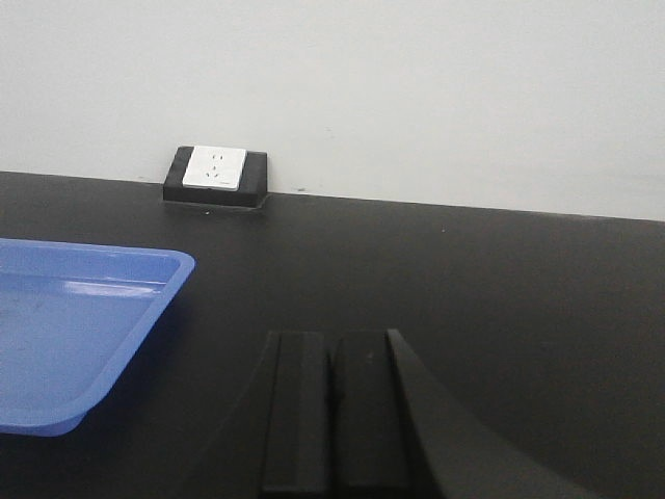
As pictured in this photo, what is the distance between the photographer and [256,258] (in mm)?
607

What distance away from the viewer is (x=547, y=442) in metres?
0.352

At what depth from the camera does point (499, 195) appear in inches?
33.41

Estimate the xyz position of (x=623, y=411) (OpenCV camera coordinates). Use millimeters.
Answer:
(217, 134, 387)

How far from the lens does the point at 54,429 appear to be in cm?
32.8

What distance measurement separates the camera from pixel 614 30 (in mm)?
750

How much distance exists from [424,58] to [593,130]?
285mm

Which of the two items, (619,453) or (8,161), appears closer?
(619,453)

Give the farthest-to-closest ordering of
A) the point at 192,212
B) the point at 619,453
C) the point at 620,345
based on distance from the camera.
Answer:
the point at 192,212
the point at 620,345
the point at 619,453

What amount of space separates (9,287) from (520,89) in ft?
2.350

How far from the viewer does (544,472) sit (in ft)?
0.231

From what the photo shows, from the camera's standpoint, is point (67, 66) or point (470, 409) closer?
point (470, 409)

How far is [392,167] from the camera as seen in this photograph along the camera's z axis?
84.6 cm

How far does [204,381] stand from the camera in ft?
1.294

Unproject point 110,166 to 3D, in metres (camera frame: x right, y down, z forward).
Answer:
(-0.380, -0.112, 0.881)

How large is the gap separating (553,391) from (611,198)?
1.786 ft

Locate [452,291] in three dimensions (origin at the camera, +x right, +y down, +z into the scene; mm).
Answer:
(128, 64, 553)

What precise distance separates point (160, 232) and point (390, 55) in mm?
427

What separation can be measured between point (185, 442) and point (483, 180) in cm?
64.9

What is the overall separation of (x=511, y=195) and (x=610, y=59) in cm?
24.1

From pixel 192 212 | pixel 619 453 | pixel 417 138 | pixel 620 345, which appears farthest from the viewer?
pixel 417 138

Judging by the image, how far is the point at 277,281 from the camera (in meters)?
0.556

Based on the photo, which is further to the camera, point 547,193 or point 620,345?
point 547,193
